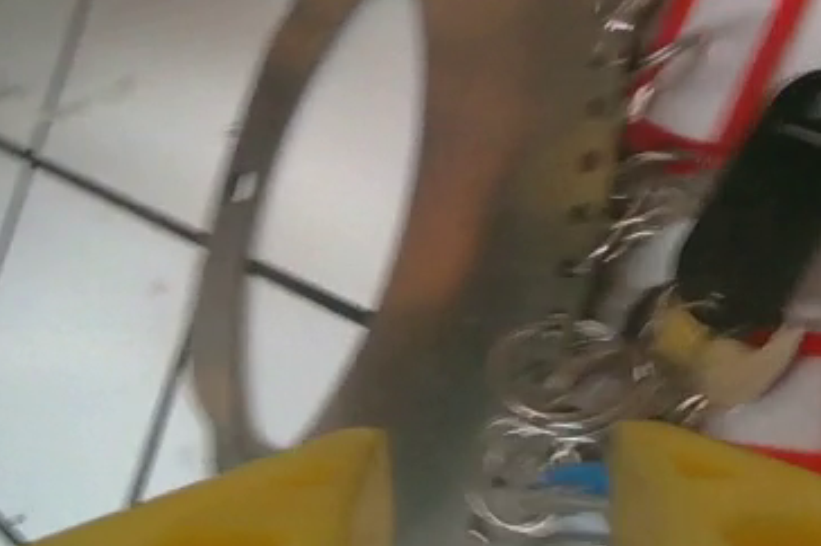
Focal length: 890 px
### Would the red tag at [720, 32] be to the right of the fingers in this picture?
Yes

### Would the black tag at [777, 201] be too far away for the gripper fingertips to reach if they can move at most 4 cm in a straight line?
Yes

### To place the black tag at [777, 201] at the red tag at [720, 32], would a person move it down or up in the picture?
Up

